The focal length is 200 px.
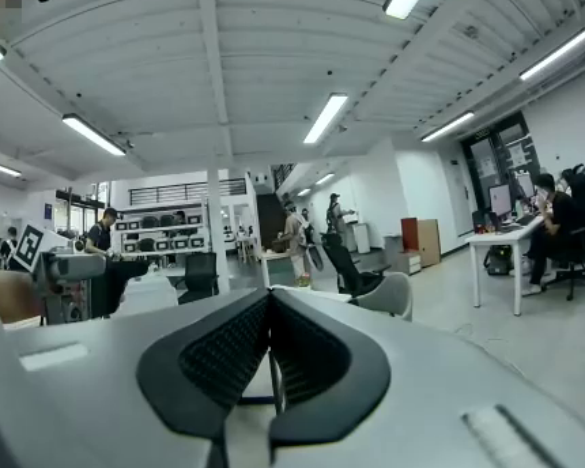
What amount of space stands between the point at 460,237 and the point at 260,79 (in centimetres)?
538.1

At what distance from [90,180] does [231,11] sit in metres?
4.761

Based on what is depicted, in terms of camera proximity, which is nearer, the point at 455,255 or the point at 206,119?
the point at 206,119

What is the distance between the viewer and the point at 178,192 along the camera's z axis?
5.075 m

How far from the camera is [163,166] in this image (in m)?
3.729

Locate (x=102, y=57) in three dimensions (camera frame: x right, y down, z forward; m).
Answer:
(-1.745, -1.518, 0.977)

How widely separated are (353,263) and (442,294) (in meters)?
1.522

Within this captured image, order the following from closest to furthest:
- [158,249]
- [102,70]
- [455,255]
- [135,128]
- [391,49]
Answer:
[102,70]
[391,49]
[135,128]
[158,249]
[455,255]

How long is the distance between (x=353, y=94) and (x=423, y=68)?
104.9 cm

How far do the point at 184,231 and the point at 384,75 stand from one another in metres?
4.148

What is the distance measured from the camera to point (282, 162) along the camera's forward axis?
434.5 centimetres

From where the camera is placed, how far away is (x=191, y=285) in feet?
9.151

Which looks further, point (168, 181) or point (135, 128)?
point (168, 181)

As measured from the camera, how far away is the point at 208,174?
3.971m

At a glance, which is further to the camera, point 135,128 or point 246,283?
point 246,283

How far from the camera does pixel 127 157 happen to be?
2.872 meters

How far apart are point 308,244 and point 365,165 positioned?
113.21 inches

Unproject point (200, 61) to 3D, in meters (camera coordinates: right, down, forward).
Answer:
(-0.895, -1.655, 1.449)

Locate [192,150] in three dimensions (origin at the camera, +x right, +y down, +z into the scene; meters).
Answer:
(-1.957, -1.582, 3.501)

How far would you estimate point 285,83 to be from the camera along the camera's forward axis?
80.95 inches

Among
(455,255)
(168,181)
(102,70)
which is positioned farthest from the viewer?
(168,181)

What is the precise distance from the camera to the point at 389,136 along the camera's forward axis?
12.860ft

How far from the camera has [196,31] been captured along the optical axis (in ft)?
3.574
